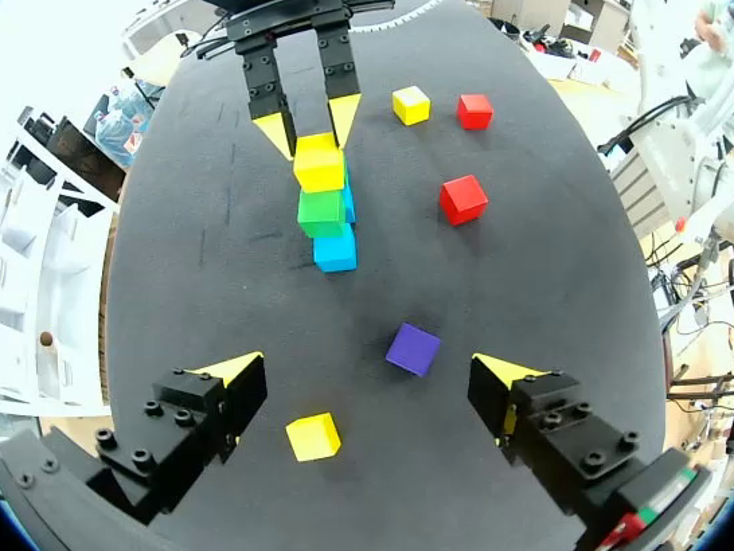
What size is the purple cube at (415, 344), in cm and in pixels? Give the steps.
Real size: about 3.2 cm
Endpoints: (403, 369), (423, 329)
Apparent size = sqrt((423 - 403)^2 + (369 - 329)^2) = 45 px
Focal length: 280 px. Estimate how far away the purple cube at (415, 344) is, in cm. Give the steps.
Distance = focal length * real size / apparent size = 280 * 3.2 / 45 = 19.9 cm
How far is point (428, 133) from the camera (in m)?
0.29
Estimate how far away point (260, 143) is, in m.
0.31
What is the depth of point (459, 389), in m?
0.20
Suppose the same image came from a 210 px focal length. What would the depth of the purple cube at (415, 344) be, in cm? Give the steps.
Distance = focal length * real size / apparent size = 210 * 3.2 / 45 = 14.9 cm
